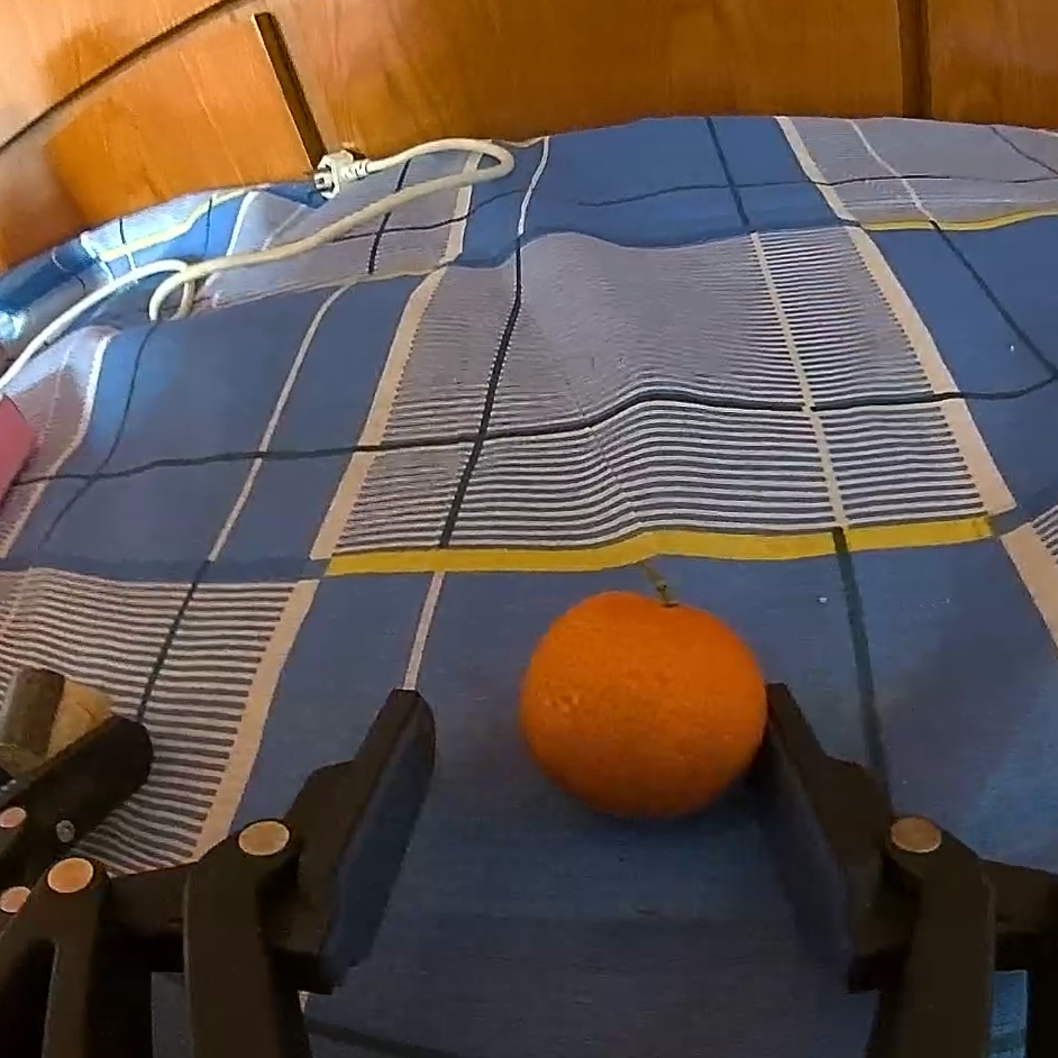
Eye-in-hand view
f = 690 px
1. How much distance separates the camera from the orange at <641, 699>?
9.7 centimeters.
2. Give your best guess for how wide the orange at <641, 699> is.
3.8 centimeters.
